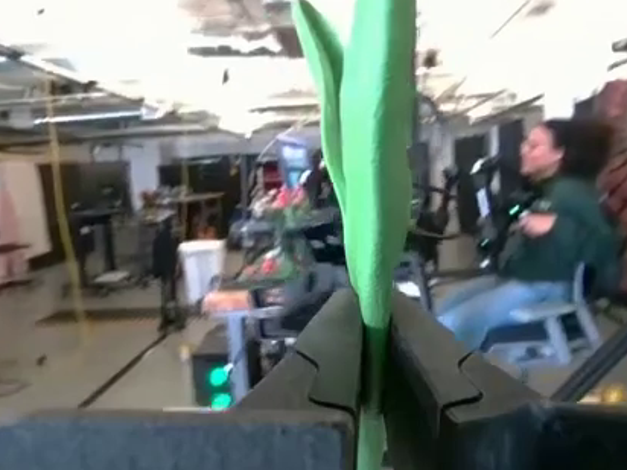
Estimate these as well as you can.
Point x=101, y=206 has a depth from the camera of 5.67 metres.
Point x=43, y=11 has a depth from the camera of 4.37 metres.
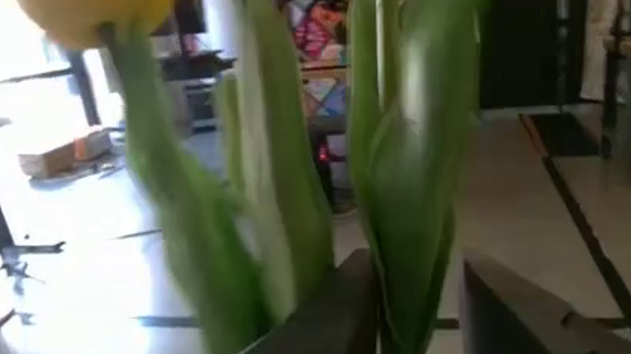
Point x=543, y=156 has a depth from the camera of 3.54 metres.
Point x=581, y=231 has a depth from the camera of 2.36 metres.
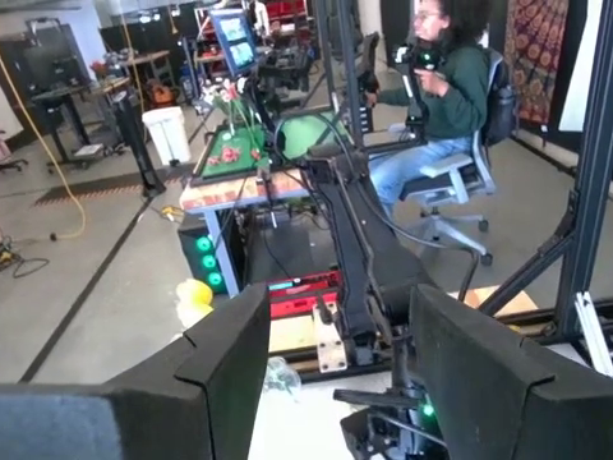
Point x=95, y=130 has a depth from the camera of 5.82 metres.
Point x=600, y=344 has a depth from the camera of 0.66 metres.
